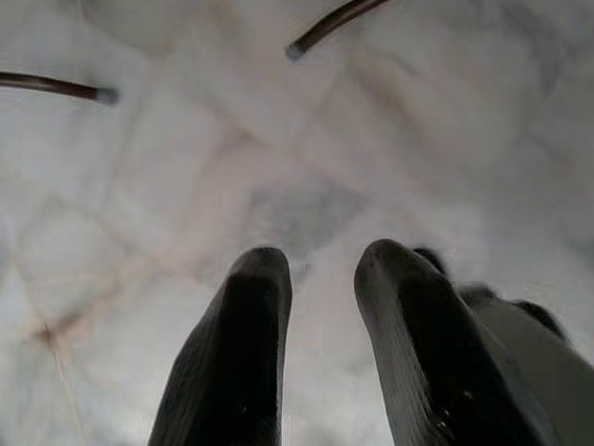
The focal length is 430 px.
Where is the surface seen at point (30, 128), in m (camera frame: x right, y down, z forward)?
(-0.521, -0.184, 0.823)

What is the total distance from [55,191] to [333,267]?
21.60 inches

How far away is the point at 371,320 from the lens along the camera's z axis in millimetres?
89

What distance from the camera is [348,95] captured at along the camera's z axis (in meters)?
0.671

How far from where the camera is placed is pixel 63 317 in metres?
0.768

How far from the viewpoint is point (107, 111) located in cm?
80.0

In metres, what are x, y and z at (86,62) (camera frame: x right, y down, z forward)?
(-0.408, -0.311, 0.819)

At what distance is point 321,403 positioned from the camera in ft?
2.171

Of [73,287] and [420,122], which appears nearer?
[420,122]

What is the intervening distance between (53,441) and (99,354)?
19.4 centimetres

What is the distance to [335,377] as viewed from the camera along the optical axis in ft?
2.161

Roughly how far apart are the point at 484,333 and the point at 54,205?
87.9cm

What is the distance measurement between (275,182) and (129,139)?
30.0 centimetres

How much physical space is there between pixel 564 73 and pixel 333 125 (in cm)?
34.3

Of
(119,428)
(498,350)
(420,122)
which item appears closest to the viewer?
(498,350)

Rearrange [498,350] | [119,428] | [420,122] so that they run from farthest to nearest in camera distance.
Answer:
[119,428], [420,122], [498,350]

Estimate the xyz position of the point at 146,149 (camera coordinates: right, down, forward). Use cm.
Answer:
(-27.0, -13.1, 76.2)

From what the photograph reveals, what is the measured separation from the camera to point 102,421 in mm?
741

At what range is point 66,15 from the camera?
0.830 meters

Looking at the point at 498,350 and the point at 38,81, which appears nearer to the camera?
the point at 498,350

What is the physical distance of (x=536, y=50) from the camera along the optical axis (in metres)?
0.629

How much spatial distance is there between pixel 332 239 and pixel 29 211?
0.588m
